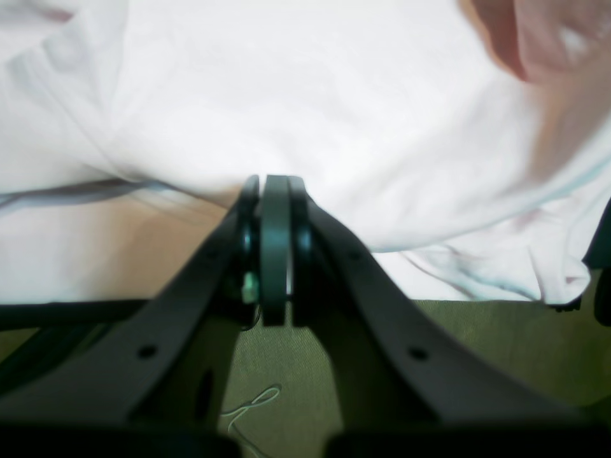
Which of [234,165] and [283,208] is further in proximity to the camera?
[234,165]

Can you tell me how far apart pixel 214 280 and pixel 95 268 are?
4.56 inches

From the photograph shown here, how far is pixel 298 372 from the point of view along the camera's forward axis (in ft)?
3.438

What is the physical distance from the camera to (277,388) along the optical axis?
3.464 ft

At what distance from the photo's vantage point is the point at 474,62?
159mm

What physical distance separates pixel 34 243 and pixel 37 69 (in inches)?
3.00

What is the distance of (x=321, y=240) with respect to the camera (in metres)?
0.090

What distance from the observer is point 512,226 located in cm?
16.3

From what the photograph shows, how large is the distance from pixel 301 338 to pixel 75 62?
969mm

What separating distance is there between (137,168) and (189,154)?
0.023m

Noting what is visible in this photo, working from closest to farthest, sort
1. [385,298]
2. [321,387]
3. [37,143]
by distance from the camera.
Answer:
[385,298] → [37,143] → [321,387]

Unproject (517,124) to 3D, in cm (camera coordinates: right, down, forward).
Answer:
(9.1, -4.5, 15.7)

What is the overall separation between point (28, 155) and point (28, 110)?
0.059ft

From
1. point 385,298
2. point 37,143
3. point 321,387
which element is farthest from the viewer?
point 321,387

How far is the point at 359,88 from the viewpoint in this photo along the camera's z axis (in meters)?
0.154

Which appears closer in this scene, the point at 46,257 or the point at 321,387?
the point at 46,257

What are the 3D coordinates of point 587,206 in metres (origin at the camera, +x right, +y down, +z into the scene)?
(0.125, -0.010, 0.163)

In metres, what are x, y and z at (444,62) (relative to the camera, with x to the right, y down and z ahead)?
(0.061, -0.073, 0.158)

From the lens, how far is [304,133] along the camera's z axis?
6.02 inches

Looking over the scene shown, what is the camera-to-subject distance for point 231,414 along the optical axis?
3.487 feet

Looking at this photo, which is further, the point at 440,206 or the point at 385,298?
the point at 440,206

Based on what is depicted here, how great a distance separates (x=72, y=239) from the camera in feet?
0.506

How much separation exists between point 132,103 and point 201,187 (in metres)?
0.044
